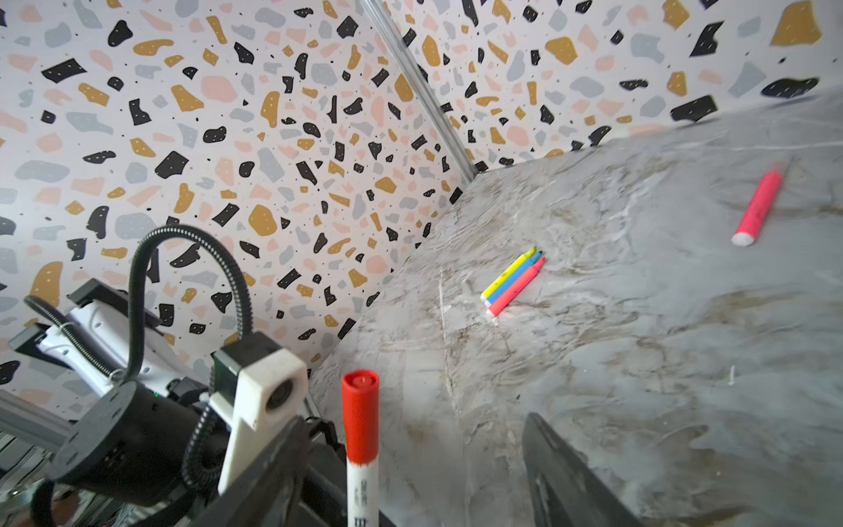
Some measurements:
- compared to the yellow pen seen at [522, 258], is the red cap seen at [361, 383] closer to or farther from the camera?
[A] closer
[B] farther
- A
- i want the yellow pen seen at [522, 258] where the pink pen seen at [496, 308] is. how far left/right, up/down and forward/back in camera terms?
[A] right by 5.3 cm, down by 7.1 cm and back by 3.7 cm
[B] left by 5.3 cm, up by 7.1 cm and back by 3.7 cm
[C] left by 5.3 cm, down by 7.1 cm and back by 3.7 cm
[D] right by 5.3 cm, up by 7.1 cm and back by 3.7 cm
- C
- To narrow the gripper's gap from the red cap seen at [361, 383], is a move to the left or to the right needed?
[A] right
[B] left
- B
